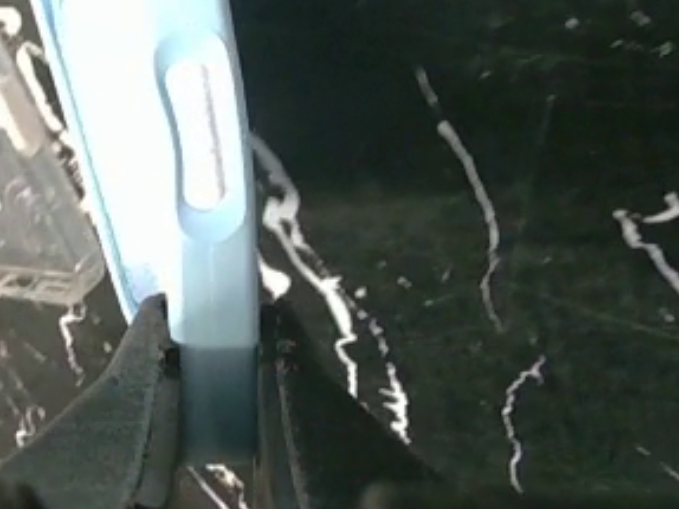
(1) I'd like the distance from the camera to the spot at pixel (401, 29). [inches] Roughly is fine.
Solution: 6 inches.
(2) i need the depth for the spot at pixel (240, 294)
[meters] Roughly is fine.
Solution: 0.11 meters.
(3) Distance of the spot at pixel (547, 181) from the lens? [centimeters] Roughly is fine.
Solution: 16 centimeters.
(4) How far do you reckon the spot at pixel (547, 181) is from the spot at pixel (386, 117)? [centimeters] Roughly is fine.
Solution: 3 centimeters.
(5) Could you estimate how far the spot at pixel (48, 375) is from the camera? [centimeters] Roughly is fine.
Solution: 29 centimeters.
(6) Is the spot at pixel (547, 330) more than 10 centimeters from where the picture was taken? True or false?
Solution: True.
